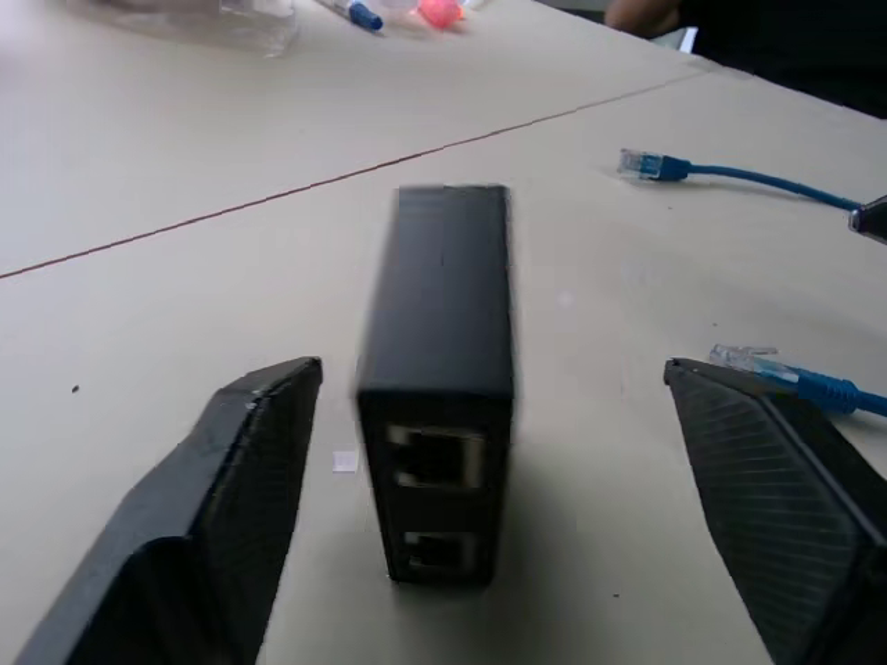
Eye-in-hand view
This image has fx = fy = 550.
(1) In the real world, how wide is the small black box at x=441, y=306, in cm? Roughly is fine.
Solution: About 2 centimeters across.
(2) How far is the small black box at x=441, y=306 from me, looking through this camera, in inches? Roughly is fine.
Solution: 3 inches or so.
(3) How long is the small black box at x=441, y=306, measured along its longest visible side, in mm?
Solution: Estimated 79 millimeters.
